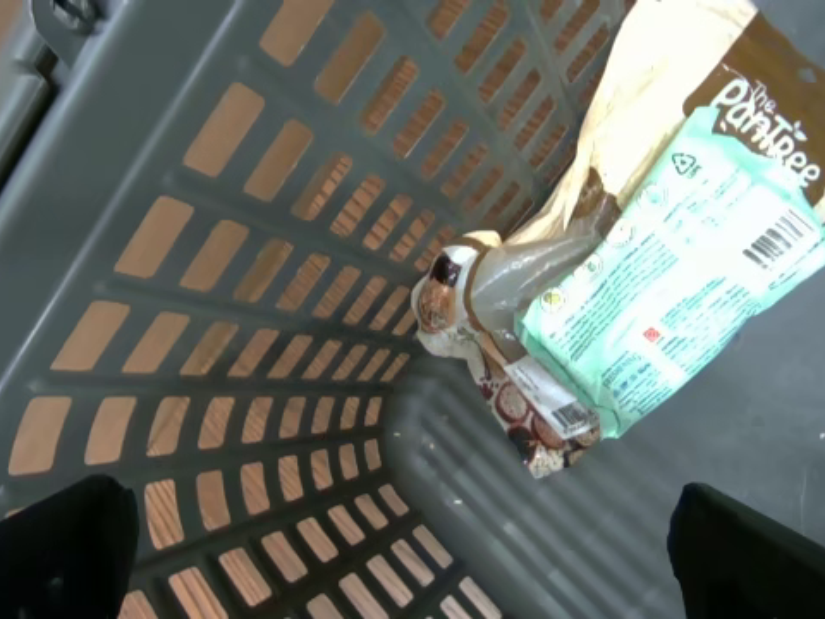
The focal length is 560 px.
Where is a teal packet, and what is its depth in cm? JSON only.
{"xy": [721, 239], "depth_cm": 22.4}
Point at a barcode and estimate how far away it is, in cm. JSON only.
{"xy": [789, 231], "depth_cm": 21.5}
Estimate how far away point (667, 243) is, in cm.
22.9
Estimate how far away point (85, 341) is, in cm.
16.3
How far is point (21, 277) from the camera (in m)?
0.14
